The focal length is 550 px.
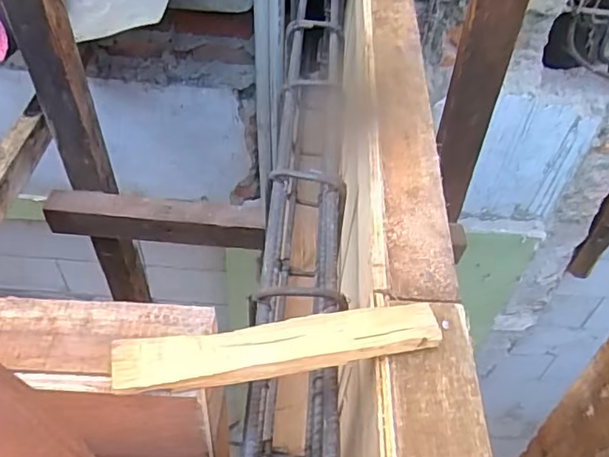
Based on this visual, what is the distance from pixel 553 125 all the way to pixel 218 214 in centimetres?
81.7

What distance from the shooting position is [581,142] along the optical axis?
4.289 feet

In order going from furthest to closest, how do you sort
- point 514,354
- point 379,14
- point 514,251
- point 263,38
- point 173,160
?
point 514,354, point 514,251, point 173,160, point 263,38, point 379,14

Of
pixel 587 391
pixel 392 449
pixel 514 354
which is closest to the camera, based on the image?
pixel 392 449

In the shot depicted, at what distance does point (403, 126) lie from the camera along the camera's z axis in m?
0.541

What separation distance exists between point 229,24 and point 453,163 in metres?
0.580

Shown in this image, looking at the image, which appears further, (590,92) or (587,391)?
(590,92)

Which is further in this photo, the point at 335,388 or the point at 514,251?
the point at 514,251

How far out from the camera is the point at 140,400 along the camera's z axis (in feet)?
1.122

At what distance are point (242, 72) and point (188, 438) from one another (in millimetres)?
988

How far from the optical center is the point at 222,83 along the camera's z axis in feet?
4.043

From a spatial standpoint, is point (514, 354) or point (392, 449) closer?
point (392, 449)

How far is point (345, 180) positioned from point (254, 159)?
84.4 cm

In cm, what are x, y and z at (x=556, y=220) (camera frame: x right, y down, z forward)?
(67.7, -2.1, 148.6)

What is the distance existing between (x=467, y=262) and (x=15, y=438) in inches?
59.30

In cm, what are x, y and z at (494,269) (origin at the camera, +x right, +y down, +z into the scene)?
(55.5, 12.0, 161.7)

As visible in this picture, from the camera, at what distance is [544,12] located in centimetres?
106.1

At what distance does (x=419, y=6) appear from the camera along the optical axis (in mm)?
1110

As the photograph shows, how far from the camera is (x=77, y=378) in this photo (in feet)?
1.119

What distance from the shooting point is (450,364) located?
0.366 metres

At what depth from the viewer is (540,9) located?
104.8cm

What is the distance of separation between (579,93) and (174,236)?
95.5 cm

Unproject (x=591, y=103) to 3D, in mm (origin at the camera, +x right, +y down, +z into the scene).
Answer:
(652, -283, 1254)
